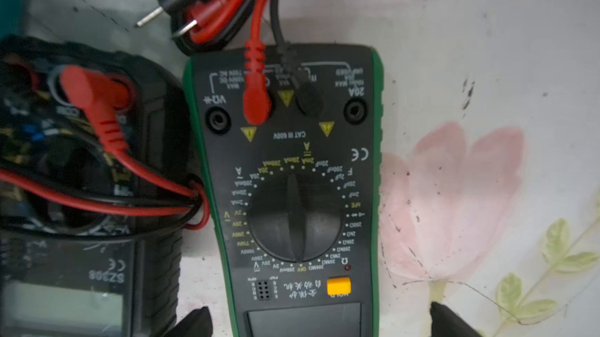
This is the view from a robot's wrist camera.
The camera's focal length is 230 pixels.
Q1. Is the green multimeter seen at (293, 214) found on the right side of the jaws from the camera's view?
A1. no

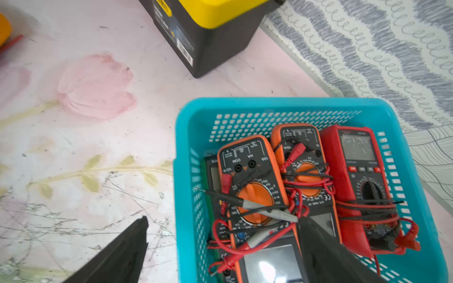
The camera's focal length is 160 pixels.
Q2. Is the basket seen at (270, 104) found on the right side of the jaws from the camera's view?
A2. yes

